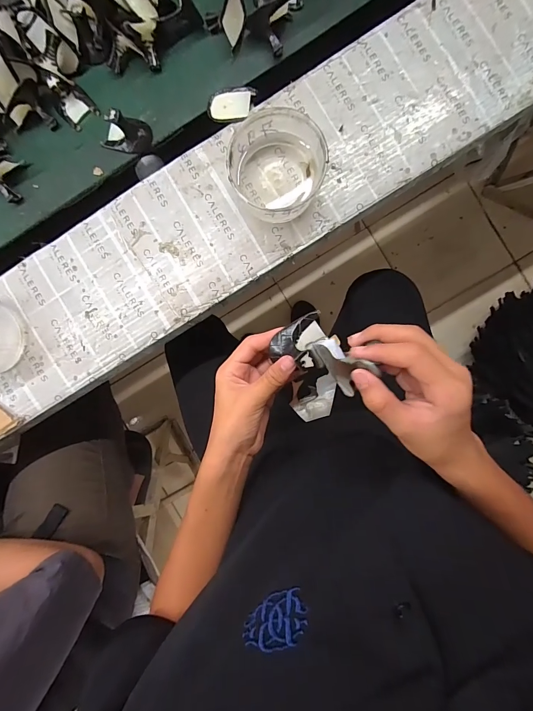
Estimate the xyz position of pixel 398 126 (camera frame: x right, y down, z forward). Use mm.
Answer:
(176, -306, 446)

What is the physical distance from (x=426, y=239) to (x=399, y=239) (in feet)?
0.342

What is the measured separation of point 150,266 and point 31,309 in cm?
18.2

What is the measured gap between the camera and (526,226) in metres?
1.288

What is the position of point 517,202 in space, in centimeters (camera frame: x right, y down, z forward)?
(97.6, -59.3, 130.0)

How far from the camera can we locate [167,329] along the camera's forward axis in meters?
0.468

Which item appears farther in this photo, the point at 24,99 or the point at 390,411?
the point at 24,99

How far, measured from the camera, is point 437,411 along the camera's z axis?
25.3cm

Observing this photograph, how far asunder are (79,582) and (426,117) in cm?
79.2

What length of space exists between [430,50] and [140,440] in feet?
3.501

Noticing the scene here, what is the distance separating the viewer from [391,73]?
44.5 cm

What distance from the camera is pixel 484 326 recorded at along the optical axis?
1.207 meters

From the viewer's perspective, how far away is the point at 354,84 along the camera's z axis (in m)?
0.449

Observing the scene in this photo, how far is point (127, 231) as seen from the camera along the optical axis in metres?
0.465

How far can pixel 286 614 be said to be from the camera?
0.709 ft

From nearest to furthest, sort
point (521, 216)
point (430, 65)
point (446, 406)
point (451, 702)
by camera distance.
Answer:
point (451, 702) < point (446, 406) < point (430, 65) < point (521, 216)

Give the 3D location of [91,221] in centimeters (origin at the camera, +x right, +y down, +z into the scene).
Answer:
(-24.7, -18.9, 47.2)

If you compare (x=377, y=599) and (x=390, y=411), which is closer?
(x=377, y=599)

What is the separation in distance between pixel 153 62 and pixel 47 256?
0.309 m

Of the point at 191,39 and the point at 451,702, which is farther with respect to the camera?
the point at 191,39

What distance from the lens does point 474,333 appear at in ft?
3.954

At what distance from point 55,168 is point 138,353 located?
30.0 centimetres

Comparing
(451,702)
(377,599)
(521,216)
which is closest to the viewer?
(451,702)
